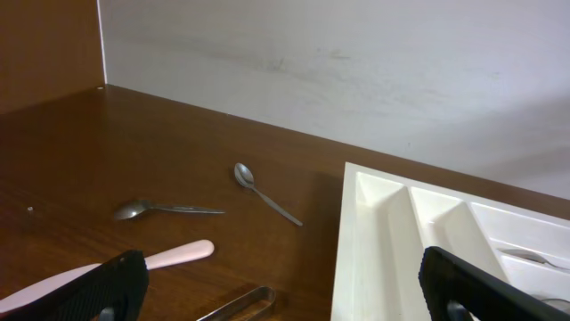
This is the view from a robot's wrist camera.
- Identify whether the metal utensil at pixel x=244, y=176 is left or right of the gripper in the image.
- Left.
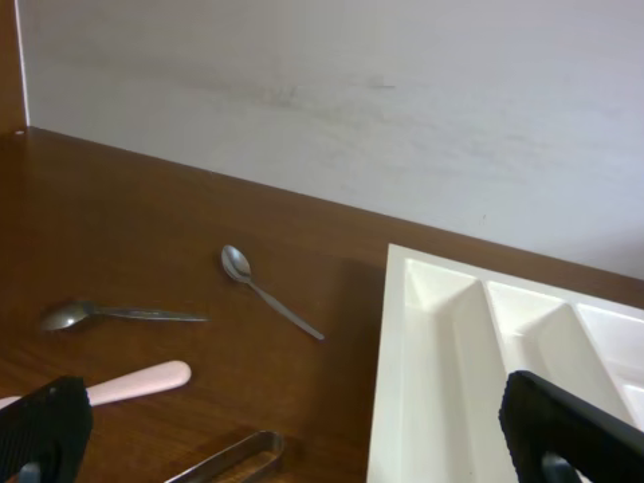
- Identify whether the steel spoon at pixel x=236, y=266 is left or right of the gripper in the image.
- Left.
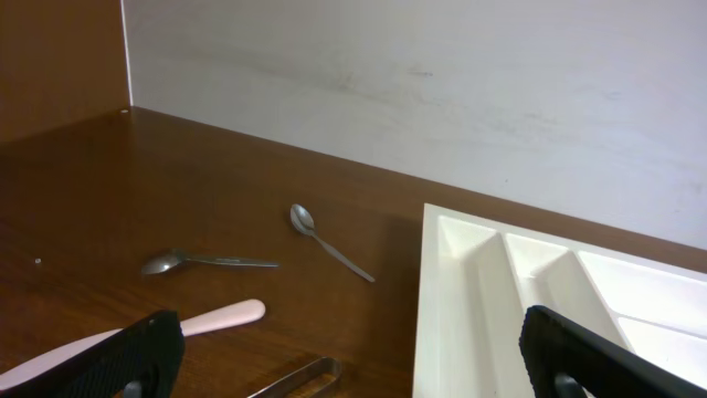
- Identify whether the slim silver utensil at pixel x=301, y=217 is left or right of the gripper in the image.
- Left.
